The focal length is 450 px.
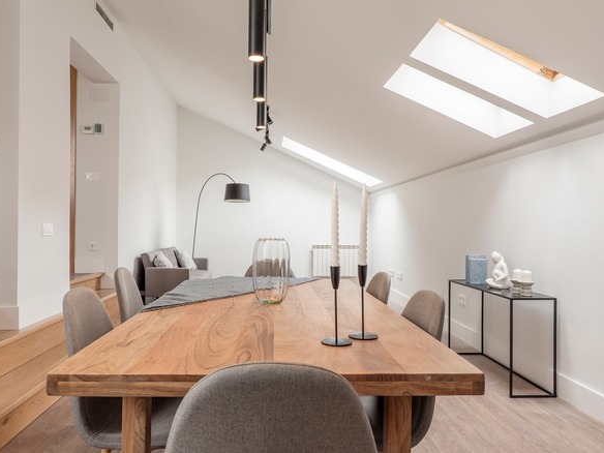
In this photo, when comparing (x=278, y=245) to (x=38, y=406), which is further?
(x=38, y=406)

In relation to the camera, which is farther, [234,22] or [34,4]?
[234,22]

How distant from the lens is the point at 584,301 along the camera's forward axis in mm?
2745

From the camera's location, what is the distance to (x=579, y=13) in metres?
1.93

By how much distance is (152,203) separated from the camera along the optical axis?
20.9 feet

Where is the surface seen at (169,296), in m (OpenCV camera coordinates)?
(-0.64, 0.34, 2.12)

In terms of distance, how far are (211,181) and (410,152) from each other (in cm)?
441

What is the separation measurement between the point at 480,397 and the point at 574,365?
0.59 m

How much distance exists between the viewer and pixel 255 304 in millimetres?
1943

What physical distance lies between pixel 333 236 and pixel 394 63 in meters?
2.22

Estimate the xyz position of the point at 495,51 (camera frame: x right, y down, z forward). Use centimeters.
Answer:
(124, -112, 291)

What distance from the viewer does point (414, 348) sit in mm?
1279

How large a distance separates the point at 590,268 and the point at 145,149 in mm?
5207

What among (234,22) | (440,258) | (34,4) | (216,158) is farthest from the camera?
(216,158)

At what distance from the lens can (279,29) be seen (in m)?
3.33

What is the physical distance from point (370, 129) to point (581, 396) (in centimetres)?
285

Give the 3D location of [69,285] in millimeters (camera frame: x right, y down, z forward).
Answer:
(-2070, 529, 3873)

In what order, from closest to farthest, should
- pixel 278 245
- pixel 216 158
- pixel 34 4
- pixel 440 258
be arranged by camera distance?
pixel 278 245, pixel 34 4, pixel 440 258, pixel 216 158

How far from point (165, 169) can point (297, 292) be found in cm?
553

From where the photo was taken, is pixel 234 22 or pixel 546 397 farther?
pixel 234 22

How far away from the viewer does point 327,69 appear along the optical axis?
366cm

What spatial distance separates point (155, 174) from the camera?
6.53 m

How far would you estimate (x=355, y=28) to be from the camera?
2.87 meters
